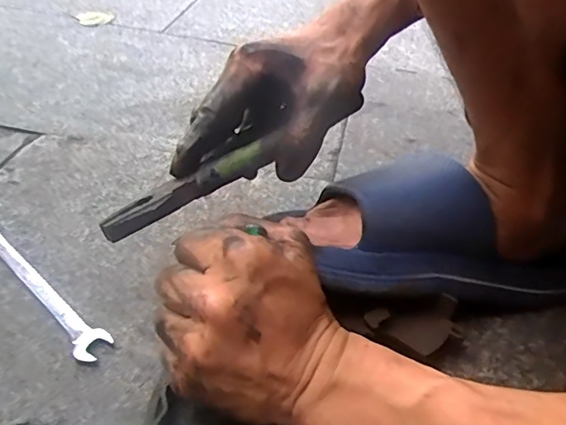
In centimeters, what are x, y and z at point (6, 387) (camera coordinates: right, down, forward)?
(-17.0, 10.7, 32.3)

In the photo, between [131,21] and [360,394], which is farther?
[131,21]

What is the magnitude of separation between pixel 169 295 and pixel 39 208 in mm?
241

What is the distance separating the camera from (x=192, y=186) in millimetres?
319

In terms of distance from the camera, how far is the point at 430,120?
624mm

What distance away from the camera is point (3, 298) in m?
0.371

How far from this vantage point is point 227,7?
34.34 inches

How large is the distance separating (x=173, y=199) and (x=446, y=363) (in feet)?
0.724

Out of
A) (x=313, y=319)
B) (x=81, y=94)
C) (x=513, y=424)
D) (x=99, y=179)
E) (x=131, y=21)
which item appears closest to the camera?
(x=513, y=424)

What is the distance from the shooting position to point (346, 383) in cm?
24.7

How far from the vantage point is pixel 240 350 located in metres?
0.239

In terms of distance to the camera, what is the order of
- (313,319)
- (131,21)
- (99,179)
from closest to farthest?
(313,319)
(99,179)
(131,21)

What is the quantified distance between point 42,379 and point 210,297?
0.535ft

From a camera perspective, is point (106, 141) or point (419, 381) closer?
point (419, 381)

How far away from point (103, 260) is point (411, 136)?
1.207ft

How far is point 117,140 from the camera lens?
21.07 inches

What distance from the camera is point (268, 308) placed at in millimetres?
243

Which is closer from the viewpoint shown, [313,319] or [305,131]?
[313,319]

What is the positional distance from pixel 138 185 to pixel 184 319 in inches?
10.07

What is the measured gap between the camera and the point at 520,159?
32.6 cm

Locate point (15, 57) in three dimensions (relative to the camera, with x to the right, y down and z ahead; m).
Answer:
(-0.335, -0.194, 0.659)

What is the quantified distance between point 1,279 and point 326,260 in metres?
0.241

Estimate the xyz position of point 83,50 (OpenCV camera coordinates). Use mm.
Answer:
(-269, -220, 705)
